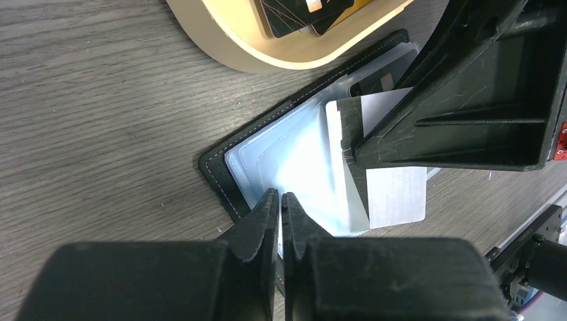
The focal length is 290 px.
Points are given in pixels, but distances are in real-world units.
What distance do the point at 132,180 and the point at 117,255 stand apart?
9.9 centimetres

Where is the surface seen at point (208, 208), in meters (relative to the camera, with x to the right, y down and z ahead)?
(-0.036, 0.022, 0.142)

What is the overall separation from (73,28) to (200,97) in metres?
0.051

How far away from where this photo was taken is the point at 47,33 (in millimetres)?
99

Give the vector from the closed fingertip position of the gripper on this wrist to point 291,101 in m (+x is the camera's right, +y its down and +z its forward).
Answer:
(0.007, -0.050, 0.004)

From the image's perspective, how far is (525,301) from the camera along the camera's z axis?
37.6 centimetres

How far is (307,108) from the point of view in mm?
153

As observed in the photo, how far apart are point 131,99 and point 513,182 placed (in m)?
0.388

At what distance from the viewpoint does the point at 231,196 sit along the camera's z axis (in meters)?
0.140

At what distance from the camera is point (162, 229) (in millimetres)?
132

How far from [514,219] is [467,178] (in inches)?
5.64

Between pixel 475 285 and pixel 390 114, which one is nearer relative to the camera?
pixel 475 285

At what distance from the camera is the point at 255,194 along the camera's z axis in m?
0.145

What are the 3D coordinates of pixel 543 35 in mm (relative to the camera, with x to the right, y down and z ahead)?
(100, -49, 110)

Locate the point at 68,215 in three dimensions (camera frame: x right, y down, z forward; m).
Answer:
(-0.084, 0.021, 0.112)

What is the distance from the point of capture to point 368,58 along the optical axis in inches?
6.89

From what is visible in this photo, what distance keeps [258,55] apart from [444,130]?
0.325 ft

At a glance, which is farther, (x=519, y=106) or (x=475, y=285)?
(x=519, y=106)

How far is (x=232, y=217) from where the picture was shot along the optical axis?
5.69 inches

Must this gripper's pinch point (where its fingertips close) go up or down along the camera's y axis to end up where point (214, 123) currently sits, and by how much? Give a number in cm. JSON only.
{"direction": "up", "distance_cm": 3.6}

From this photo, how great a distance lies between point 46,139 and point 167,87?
0.156 ft

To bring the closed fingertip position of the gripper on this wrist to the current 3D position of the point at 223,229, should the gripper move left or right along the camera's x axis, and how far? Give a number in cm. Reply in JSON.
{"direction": "left", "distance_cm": 2.8}

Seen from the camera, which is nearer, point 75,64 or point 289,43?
point 75,64

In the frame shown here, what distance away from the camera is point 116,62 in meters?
0.111

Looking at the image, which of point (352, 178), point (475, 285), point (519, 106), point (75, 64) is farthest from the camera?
point (352, 178)

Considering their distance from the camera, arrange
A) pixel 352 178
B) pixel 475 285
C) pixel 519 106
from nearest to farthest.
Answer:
pixel 475 285, pixel 519 106, pixel 352 178

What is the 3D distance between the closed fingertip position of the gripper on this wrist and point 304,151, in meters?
0.028
